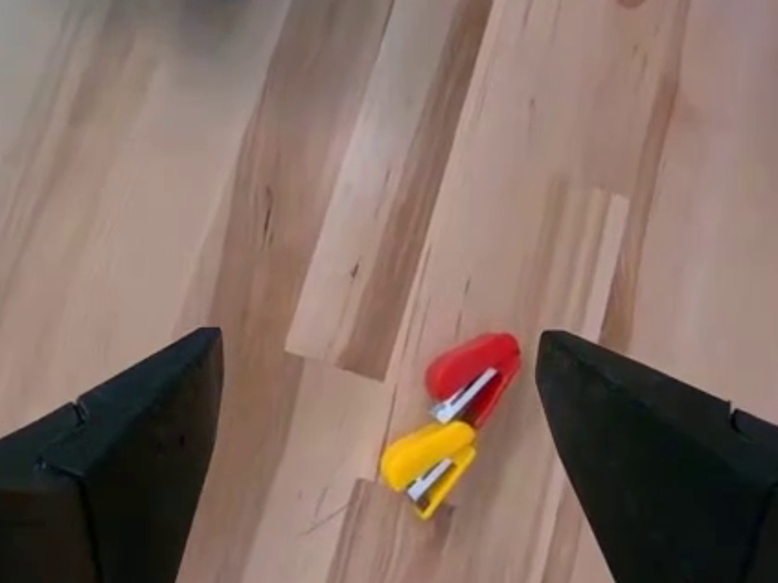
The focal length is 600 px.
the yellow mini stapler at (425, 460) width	24 millimetres
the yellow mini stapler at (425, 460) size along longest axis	36 millimetres
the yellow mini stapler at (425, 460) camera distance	233 millimetres
